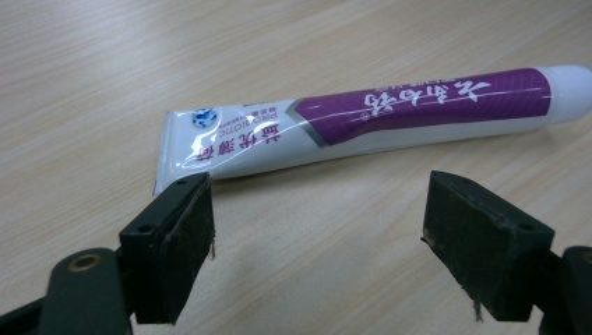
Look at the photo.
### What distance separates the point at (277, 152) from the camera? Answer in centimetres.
13.2 cm

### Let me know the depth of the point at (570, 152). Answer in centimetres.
15.1 cm

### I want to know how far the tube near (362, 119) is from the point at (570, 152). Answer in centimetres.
11.3 cm

